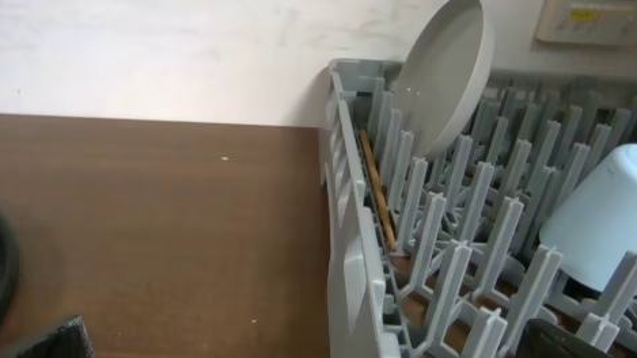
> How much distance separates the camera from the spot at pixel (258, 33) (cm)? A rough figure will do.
56 cm
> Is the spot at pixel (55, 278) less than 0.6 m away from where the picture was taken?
yep
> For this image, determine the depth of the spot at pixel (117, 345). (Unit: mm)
285 mm
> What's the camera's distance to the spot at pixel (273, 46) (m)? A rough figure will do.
0.57 m
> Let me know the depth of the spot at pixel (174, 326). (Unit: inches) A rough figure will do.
12 in
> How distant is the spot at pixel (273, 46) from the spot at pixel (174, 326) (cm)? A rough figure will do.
38 cm
